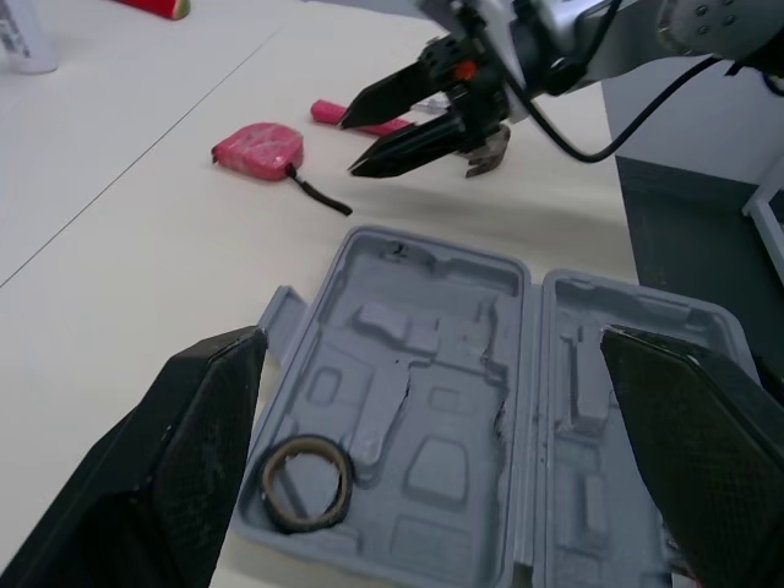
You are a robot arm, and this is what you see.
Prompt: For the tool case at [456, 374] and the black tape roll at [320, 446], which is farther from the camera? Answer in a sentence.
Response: Of the tool case at [456, 374] and the black tape roll at [320, 446], the camera is farther from the tool case.

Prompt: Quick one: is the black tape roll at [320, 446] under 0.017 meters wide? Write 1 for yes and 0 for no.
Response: 0

